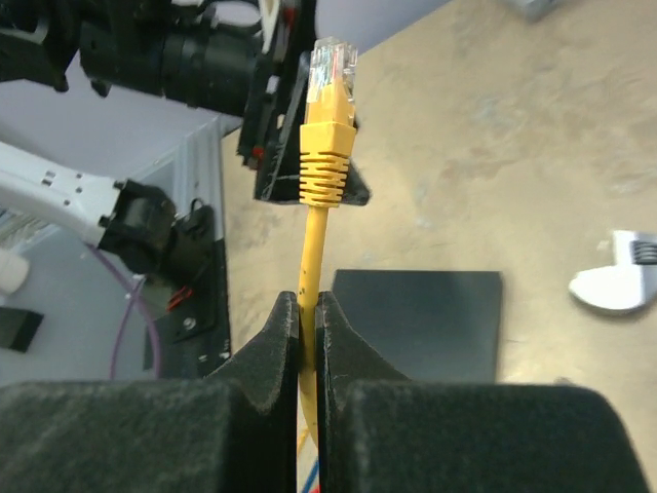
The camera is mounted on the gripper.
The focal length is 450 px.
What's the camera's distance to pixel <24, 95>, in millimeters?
657 mm
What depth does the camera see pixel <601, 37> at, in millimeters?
473 mm
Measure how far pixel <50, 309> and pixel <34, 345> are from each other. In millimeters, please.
62 mm
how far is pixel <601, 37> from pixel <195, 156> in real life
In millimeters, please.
574 mm
